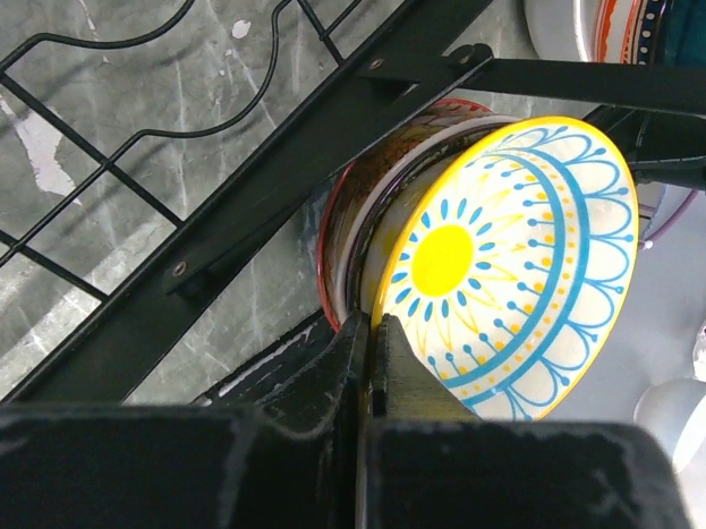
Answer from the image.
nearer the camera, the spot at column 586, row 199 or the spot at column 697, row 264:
The spot at column 586, row 199.
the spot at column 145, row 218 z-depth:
20 cm.
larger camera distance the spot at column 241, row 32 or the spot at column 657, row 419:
The spot at column 657, row 419.
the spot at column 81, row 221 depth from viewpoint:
19 cm.
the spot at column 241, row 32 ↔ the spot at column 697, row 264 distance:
60 cm.
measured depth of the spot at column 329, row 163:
14 cm.
